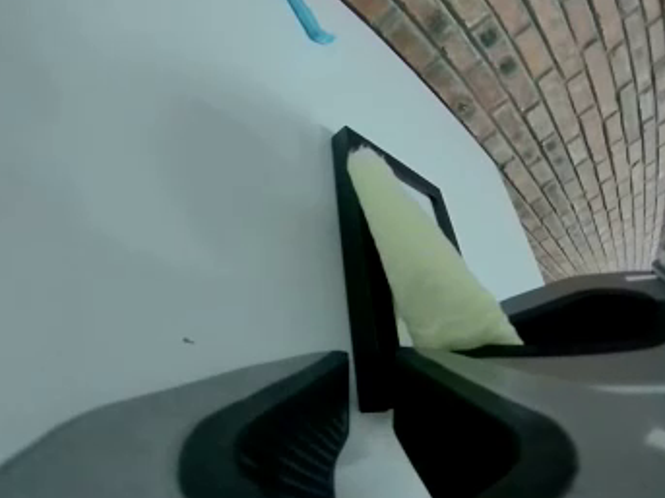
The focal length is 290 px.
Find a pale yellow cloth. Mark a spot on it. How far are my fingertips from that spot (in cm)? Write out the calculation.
Where the fingertips would meet: at (390, 345), depth ~ 11.0 cm
Pale yellow cloth: at (446, 311), depth ~ 9.9 cm
Ahead = object depth - fingertip depth = 9.9 - 11.0 = -1.1 cm
Right of the fingertips ~ 1.9 cm
Down from the fingertips ~ -1.8 cm
Straight-line distance = sqrt(ahead**2 + right**2 + down**2) = sqrt((-1.1)**2 + 1.9**2 + (-1.8)**2) = 2.8 cm
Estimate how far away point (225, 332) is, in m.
0.081
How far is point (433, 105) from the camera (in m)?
0.480
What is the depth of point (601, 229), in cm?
110.2
